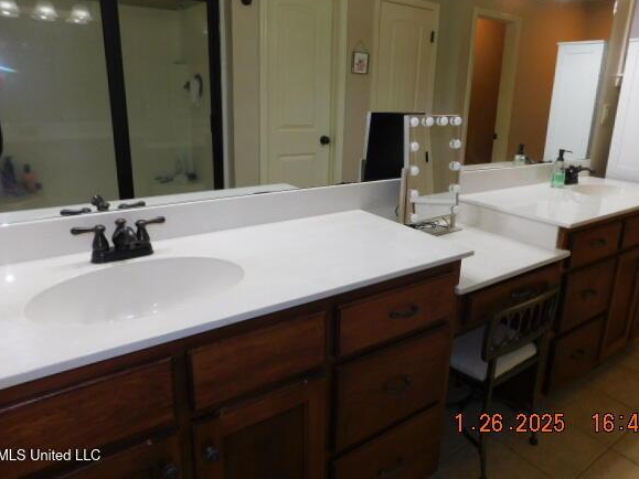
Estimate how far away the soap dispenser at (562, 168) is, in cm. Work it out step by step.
Opposite edges: (563, 148), (557, 187)
Actual size ≈ 21.8 cm
Size in pixels = √((563 − 557)² + (187 − 148)²) = 39 px
Focal length ≈ 450 px
Depth = focal length × actual size ÷ size in pixels = 450 × 21.8 ÷ 39 = 251.5 cm
